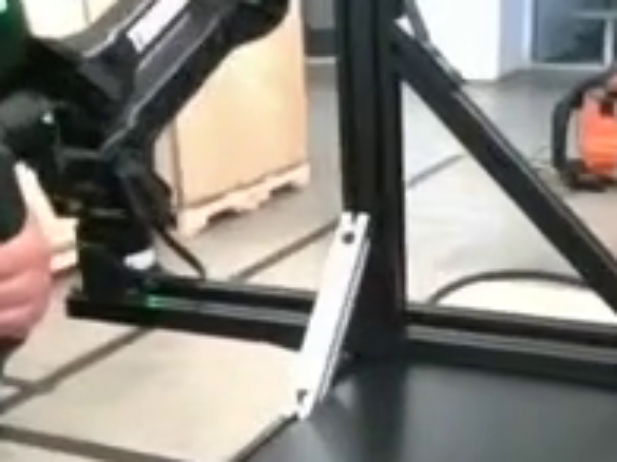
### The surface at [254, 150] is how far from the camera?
3105 millimeters

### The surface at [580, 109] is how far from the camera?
2635 millimeters

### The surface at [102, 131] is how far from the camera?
714 millimeters

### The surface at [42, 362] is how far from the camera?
2431 millimeters

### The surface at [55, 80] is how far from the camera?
674 millimeters

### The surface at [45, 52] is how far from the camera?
656 millimeters

